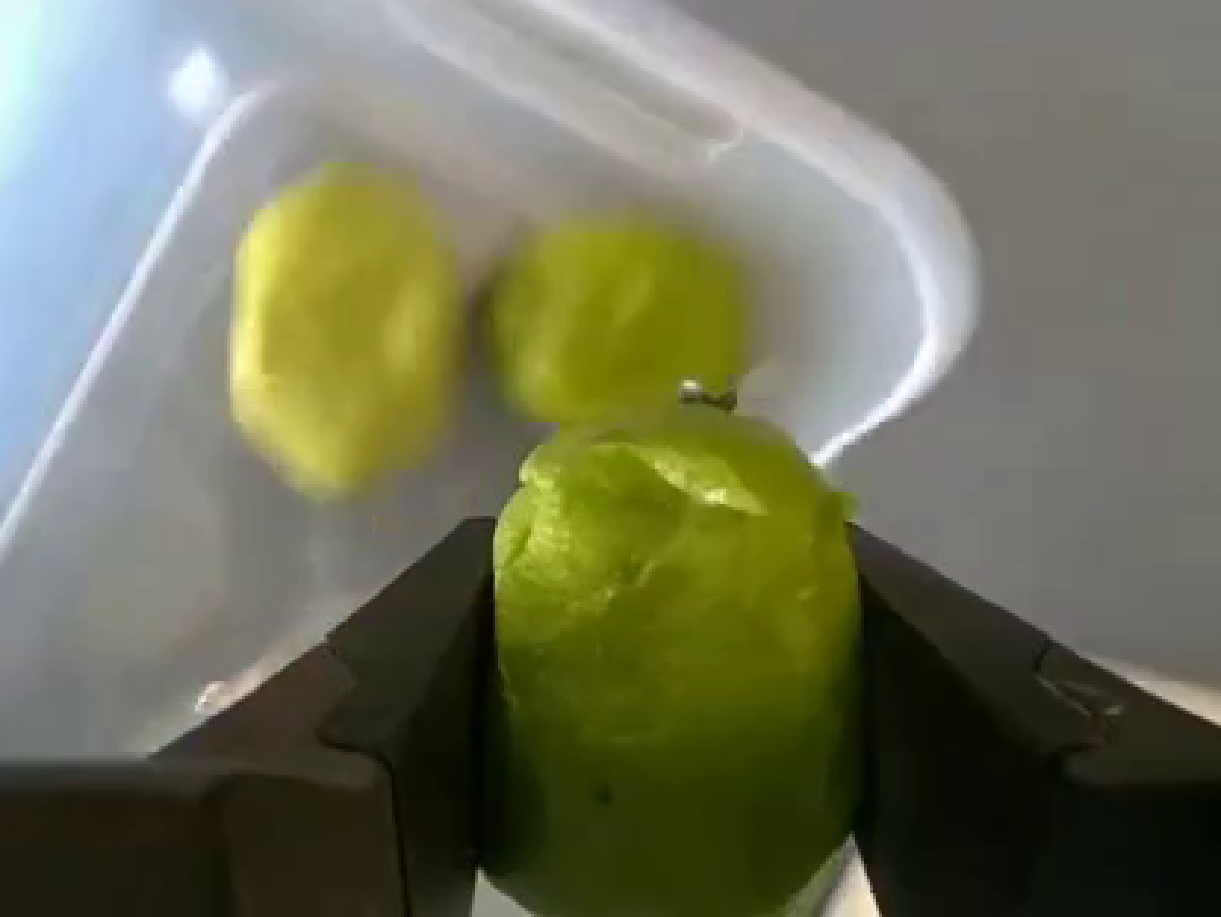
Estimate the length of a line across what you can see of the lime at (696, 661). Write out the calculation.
True size ~ 3.1 cm
Opposite edges: (499, 661), (856, 661)
Size in pixels = 856 - 499 = 357 px
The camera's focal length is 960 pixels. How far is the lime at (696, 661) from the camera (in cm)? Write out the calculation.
Distance from the camera = focal length * true size / size in pixels = 960 * 3.1 / 357 = 8.3 cm
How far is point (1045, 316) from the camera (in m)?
0.230
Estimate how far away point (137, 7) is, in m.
0.206
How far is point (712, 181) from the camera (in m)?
0.220
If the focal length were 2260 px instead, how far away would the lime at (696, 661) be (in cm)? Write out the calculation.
Distance from the camera = focal length * true size / size in pixels = 2260 * 3.1 / 357 = 19.6 cm
